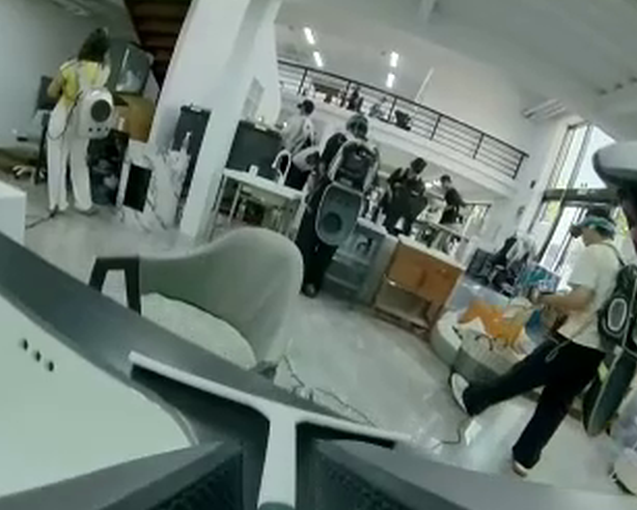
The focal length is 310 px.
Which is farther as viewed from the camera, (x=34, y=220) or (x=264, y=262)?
(x=34, y=220)

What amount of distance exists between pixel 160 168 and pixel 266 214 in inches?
46.19

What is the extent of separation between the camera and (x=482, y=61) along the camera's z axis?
2.711m

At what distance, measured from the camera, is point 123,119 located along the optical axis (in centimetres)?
305.8

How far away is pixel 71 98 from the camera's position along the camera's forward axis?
7.019 feet

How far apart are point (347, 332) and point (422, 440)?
1.067 m

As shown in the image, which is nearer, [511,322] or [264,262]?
[264,262]

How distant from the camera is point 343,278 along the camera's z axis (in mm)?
3179

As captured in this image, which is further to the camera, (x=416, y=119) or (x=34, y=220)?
(x=416, y=119)

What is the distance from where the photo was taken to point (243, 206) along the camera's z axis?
3.397 meters

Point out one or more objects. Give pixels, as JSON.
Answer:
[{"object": "blade", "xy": [231, 392]}]

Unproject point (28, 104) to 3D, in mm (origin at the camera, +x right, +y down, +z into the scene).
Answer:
(-4241, -2406, 3382)

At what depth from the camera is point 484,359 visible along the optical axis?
2.151m

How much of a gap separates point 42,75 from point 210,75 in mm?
2768

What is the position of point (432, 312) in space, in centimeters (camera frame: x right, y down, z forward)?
(113.3, 54.9, 299.8)

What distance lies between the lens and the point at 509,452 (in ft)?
5.403

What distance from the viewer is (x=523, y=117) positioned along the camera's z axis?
7.626 metres

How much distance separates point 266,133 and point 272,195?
34.12 inches
